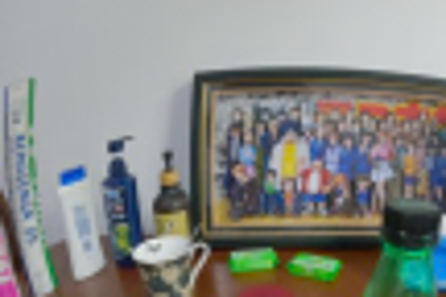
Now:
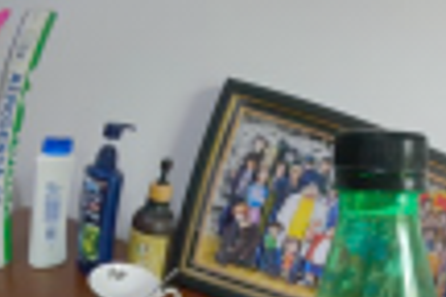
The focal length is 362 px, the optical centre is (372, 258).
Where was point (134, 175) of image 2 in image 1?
[143, 175]
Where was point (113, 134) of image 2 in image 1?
[117, 147]
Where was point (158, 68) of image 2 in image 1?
[133, 86]
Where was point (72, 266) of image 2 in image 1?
[113, 265]
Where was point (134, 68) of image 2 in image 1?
[112, 94]
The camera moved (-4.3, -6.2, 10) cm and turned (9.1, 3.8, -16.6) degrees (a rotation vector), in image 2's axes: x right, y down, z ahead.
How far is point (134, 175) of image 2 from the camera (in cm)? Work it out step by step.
In image 1: (143, 175)
Lens distortion: too large to triangulate
Depth ≈ 56.7 cm
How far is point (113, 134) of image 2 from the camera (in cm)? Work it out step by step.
In image 1: (117, 147)
Lens distortion: too large to triangulate
Depth ≈ 39.6 cm
